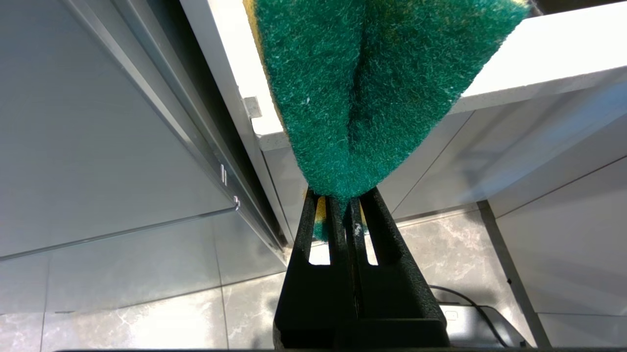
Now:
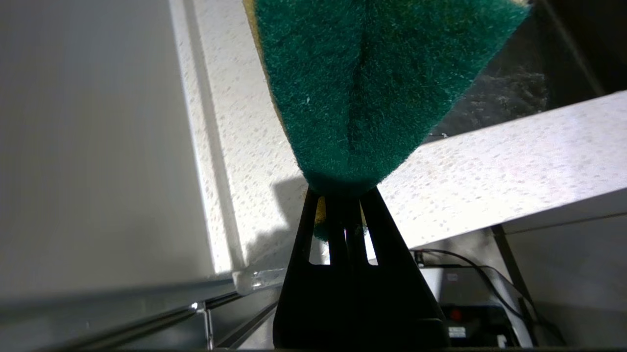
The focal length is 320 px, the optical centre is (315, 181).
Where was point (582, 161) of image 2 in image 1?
[546, 54]
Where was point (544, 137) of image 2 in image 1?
[514, 37]
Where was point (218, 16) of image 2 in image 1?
out of view
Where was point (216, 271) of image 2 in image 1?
[242, 94]
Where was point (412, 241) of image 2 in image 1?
hidden
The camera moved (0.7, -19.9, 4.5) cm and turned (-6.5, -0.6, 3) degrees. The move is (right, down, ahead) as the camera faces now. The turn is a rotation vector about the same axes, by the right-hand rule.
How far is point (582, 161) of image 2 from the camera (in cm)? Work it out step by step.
In image 1: (546, 54)
Lens distortion: small
With the camera's turn undone = (546, 54) rotated by (6.5, 0.6, -3) degrees = (556, -5)
Disparity in y = -5 − 161 = -166 px
Pixels from centre = -5 − 181 = -186 px
Depth = (focal length × move down − pixels from centre × move ahead) / disparity = (320 × (-19.9) − (-186) × 4.5) / (-166) = (-6368 − (-837)) / (-166) = -5531 / (-166) = 33.3 cm
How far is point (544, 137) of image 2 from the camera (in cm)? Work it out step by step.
In image 1: (514, 37)
Lens distortion: small
With the camera's turn undone = (514, 37) rotated by (6.5, 0.6, -3) degrees = (522, -22)
Disparity in y = -22 − 137 = -159 px
Pixels from centre = -22 − 181 = -203 px
Depth = (focal length × move down − pixels from centre × move ahead) / disparity = (320 × (-19.9) − (-203) × 4.5) / (-159) = (-6368 − (-913.5)) / (-159) = -5454.5 / (-159) = 34.3 cm
